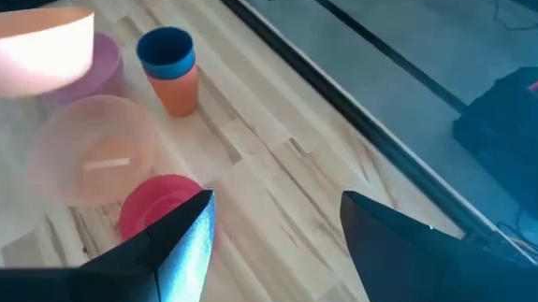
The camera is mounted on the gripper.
**Question:** Swinging the camera left or right: which one points it more at the orange cup located at <178, 93>?
(A) right (B) left
**Answer:** (B) left

**Question:** Suppose a robot drags the blue cup located at <167, 50> a little to the left. Relative to the image, is that toward the centre or away from the centre?
(A) toward the centre (B) away from the centre
**Answer:** (B) away from the centre

**Question:** Is the orange cup located at <178, 93> closer to the image's right edge than to its left edge?
(A) no (B) yes
**Answer:** (A) no

